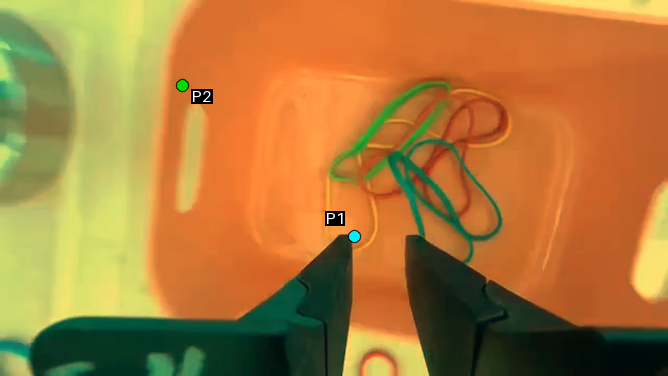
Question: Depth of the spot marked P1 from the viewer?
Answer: approx. 200 millimeters

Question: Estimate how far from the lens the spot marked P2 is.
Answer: approx. 134 millimeters

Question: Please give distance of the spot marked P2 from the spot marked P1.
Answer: approx. 119 millimeters

